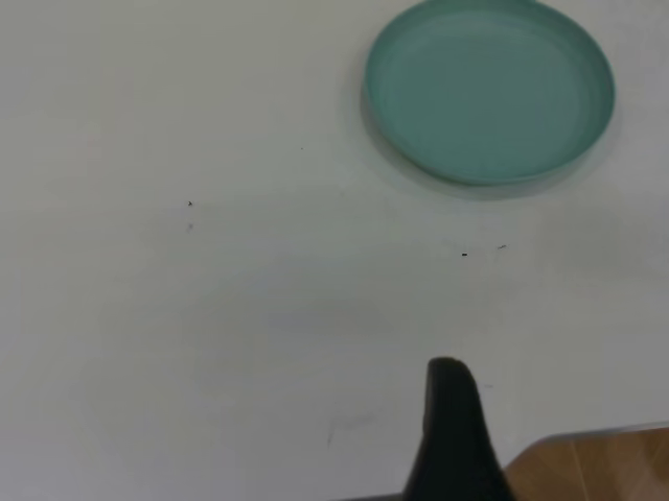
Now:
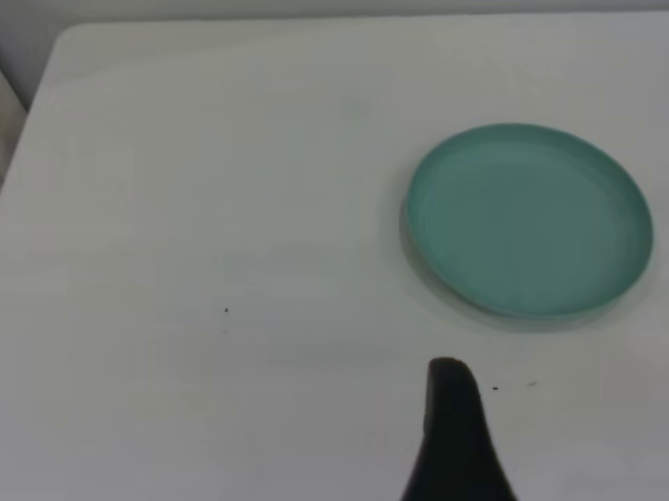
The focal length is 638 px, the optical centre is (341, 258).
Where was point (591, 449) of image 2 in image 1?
[560, 302]
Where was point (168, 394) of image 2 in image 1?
[138, 288]
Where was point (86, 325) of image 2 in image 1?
[46, 229]
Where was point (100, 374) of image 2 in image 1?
[67, 274]
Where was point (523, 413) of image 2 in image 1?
[492, 275]
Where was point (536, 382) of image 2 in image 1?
[504, 245]
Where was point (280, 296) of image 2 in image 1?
[243, 186]
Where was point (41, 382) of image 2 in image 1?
[7, 287]
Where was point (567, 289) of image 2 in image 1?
[531, 153]
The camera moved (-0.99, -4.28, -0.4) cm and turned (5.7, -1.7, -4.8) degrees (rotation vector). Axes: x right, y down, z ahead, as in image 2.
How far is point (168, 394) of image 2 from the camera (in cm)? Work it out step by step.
Match in image 1: (138, 288)
Lens distortion: small
Without the rotation = (138, 288) rotated by (-5.7, 1.7, 4.8) degrees = (153, 335)
Parallax in y = 335 - 394 = -59 px
Pixels from centre = 335 - 258 = 77 px
Depth = (focal length * move down - pixels from centre * move ahead) / parallax = (638 * (-4.28) - 77 * (-0.4)) / (-59) = (-2730.64 - (-30.8)) / (-59) = -2699.84 / (-59) = 45.8 cm
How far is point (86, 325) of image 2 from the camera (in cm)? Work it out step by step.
Match in image 1: (46, 229)
Lens distortion: small
Without the rotation = (46, 229) rotated by (-5.7, 1.7, 4.8) degrees = (70, 269)
Parallax in y = 269 - 325 = -56 px
Pixels from centre = 269 - 258 = 11 px
Depth = (focal length * move down - pixels from centre * move ahead) / parallax = (638 * (-4.28) - 11 * (-0.4)) / (-56) = (-2730.64 - (-4.4)) / (-56) = -2726.24 / (-56) = 48.7 cm
